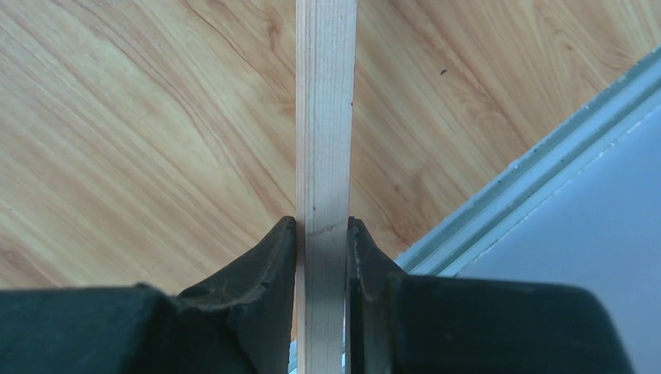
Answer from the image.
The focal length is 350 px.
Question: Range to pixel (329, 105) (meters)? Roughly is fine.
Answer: 0.12 meters

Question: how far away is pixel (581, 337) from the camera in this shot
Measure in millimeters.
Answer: 31 millimeters

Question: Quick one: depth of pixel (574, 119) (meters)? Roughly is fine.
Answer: 0.22 meters

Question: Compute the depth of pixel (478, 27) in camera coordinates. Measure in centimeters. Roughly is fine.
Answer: 18 centimeters

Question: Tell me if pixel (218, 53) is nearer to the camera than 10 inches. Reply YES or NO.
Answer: YES

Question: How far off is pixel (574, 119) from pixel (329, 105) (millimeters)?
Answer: 182 millimeters

